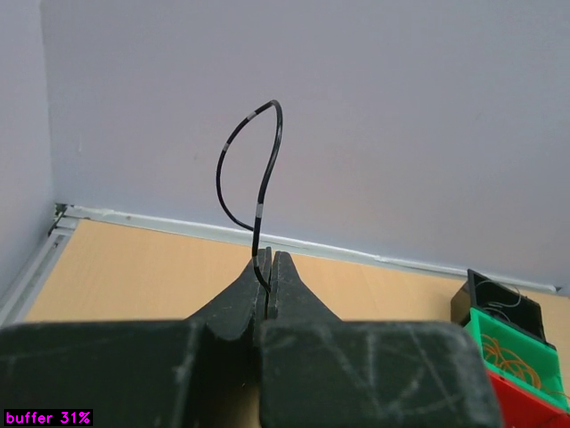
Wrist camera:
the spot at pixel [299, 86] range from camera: 519 mm
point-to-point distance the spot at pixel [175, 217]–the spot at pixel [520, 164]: 654 mm
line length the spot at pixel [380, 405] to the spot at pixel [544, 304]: 990 mm
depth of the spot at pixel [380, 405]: 29 mm
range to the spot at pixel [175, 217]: 635 mm
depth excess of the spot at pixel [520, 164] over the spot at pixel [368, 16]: 183 mm
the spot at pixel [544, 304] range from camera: 803 mm
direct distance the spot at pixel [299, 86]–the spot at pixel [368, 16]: 132 mm
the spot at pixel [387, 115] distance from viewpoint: 564 mm
